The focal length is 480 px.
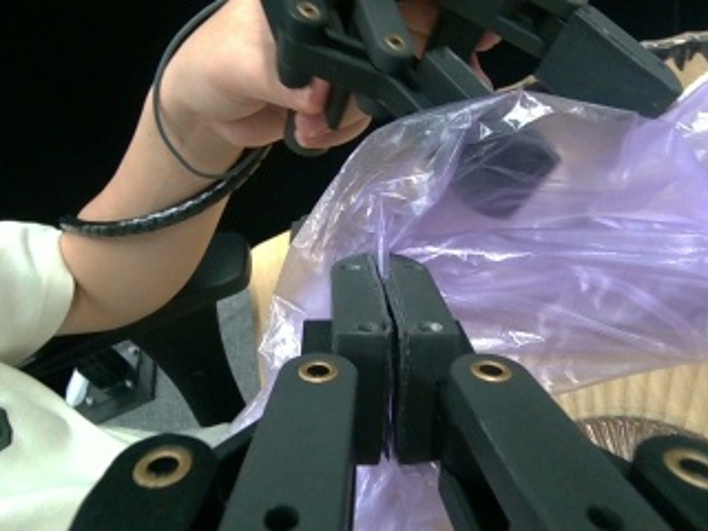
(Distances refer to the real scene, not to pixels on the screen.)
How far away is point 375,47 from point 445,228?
49 millimetres

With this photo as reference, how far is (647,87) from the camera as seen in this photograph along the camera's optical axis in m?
0.142

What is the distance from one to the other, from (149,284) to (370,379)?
320 mm

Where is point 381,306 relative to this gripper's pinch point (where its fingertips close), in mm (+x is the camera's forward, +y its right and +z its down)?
(-24, 1, -1)

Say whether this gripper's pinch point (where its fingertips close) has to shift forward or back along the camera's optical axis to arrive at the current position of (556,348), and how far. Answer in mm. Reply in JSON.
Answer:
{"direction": "forward", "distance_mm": 27}

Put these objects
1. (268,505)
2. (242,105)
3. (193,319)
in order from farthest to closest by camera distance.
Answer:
(193,319), (242,105), (268,505)

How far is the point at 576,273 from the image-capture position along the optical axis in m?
0.139

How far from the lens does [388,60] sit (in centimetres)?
12.0

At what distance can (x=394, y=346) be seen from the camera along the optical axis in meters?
0.085

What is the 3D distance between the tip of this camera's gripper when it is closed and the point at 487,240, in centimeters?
3.8

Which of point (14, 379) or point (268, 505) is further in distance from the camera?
point (14, 379)

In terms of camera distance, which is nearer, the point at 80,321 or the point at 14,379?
the point at 14,379

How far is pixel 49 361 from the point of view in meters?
0.415

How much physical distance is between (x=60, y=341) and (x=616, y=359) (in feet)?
1.457

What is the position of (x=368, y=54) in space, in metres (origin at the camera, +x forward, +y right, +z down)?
(0.125, 0.004, -0.055)

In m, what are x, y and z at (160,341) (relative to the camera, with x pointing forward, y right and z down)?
(0.454, -0.187, 0.074)

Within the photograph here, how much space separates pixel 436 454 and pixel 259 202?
1.182 m

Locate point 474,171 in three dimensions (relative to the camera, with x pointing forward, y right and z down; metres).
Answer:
(0.101, 0.025, -0.019)

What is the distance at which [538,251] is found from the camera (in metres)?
0.135

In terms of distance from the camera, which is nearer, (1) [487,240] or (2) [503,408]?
(2) [503,408]

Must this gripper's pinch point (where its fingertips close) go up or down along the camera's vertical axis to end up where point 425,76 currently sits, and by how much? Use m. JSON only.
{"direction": "up", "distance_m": 0.056}

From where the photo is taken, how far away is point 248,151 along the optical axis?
27.4 cm

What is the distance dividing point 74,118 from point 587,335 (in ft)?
3.624

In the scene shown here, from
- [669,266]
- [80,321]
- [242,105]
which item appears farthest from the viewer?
[80,321]

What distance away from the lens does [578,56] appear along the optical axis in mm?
153

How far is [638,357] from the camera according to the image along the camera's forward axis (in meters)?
0.145

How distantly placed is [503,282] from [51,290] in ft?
1.088
